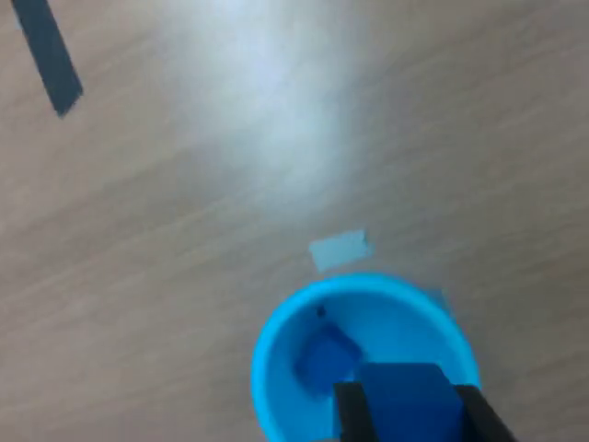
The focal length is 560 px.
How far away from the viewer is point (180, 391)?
1.135 ft

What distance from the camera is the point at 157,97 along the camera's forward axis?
0.338 metres

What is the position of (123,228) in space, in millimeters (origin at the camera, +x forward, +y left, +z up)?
(348, 105, -4)

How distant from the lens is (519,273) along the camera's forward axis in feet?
0.982

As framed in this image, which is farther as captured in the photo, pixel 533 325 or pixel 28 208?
pixel 28 208

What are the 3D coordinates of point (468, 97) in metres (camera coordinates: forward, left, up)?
(0.300, -0.093, 0.066)

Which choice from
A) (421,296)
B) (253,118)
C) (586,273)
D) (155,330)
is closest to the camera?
(421,296)

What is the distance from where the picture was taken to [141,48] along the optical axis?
339 millimetres

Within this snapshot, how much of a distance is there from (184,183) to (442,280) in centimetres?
15.9

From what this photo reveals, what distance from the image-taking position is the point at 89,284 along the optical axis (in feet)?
1.167

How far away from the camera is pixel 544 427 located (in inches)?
11.87

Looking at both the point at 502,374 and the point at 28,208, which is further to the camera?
the point at 28,208

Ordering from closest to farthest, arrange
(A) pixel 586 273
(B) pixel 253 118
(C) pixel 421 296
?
(C) pixel 421 296, (A) pixel 586 273, (B) pixel 253 118

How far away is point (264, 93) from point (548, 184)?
16.1cm

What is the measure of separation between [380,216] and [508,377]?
109 mm

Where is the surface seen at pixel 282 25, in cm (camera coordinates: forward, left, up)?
(31.9, 0.6, 11.1)

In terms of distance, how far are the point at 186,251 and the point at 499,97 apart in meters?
0.196

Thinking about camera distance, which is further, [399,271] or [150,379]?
[150,379]

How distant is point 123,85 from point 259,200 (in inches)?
4.30

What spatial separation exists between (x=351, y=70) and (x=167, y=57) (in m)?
0.110

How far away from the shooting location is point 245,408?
0.338 metres

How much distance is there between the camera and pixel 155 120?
0.340m

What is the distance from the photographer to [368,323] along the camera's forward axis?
31.3cm
